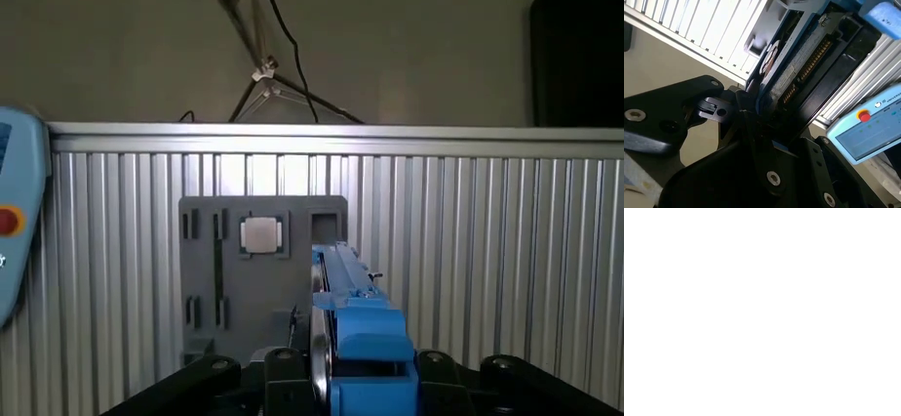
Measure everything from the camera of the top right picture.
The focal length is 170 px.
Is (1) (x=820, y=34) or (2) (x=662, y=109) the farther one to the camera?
(1) (x=820, y=34)

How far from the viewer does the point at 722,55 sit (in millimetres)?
458

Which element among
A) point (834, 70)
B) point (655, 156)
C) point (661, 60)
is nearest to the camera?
point (655, 156)

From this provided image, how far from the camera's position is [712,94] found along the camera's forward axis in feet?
0.348

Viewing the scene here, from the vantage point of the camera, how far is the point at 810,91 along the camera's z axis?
0.327 feet

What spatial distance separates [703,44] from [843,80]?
428 mm

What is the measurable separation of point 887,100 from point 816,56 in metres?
0.509

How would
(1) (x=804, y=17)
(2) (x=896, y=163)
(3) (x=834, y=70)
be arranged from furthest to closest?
(2) (x=896, y=163) → (1) (x=804, y=17) → (3) (x=834, y=70)

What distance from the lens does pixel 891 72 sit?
1.559 ft

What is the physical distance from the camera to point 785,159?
0.302 feet

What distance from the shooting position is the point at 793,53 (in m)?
0.117

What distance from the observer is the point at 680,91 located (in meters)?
0.089

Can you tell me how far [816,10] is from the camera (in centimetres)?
10.4

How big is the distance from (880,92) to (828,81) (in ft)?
1.713

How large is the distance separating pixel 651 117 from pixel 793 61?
8.6 centimetres

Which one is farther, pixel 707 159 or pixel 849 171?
pixel 849 171

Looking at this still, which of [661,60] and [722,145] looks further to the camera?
[661,60]

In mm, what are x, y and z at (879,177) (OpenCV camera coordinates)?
(626, 391, 897)

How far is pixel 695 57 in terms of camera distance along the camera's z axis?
0.459m

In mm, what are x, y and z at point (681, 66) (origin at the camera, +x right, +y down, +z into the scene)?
(-617, -277, 1309)

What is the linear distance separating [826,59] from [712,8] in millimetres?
397

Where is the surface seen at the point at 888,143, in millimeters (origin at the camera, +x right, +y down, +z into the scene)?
(425, 135, 569)

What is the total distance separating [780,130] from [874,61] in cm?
47.3
